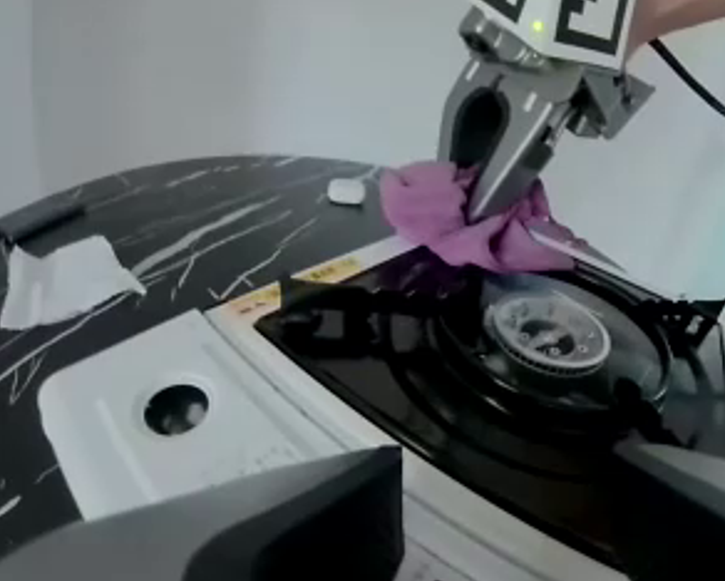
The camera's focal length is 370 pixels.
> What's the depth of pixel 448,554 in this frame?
It's 3.6 in away.
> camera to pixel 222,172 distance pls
I'd estimate 22.9 in.
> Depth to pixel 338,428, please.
About 5.2 in from the camera.
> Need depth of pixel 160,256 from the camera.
14.6 in from the camera.
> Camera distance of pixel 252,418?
Close to 5.2 in.
